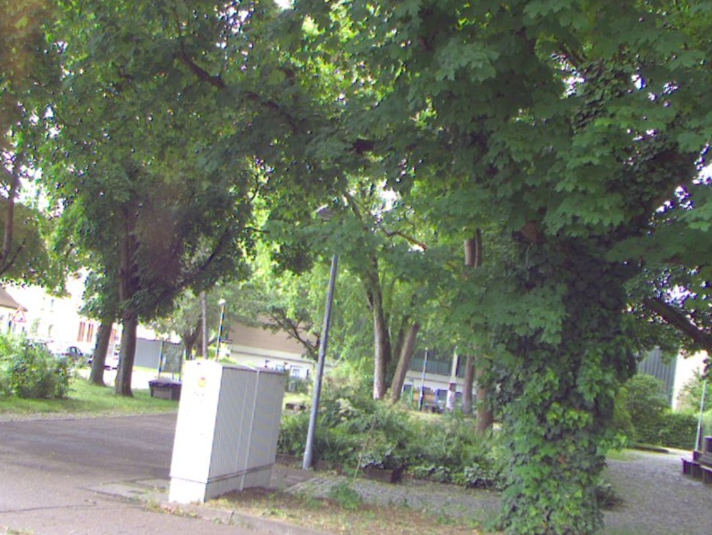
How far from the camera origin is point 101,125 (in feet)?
43.1

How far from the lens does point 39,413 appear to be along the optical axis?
1769 centimetres

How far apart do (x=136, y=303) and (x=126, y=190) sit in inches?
235

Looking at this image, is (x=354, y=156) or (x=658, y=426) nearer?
(x=354, y=156)

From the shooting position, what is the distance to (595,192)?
649cm

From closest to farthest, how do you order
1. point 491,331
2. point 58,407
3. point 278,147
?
point 491,331 → point 278,147 → point 58,407

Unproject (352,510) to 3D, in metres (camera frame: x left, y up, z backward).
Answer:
(0.04, -2.40, -8.99)

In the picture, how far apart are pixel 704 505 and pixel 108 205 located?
1544 cm

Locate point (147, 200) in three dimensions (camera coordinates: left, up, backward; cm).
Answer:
(555, 170, -2328)

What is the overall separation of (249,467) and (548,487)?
304cm

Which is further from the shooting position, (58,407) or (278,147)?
(58,407)

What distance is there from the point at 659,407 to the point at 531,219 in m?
39.5

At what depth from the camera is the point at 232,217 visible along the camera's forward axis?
2911 cm

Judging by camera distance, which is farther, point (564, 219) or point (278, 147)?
point (278, 147)

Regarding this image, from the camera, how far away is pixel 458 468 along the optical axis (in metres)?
15.4

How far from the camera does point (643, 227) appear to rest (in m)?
8.77

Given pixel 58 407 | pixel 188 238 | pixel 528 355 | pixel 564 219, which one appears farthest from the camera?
pixel 188 238

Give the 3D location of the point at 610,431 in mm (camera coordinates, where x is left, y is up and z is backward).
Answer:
(-2387, -1499, -8589)

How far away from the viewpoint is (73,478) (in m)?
9.28

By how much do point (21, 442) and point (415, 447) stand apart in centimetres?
698

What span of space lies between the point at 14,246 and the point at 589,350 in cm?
2738

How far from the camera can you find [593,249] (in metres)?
8.40

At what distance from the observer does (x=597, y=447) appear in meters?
8.59
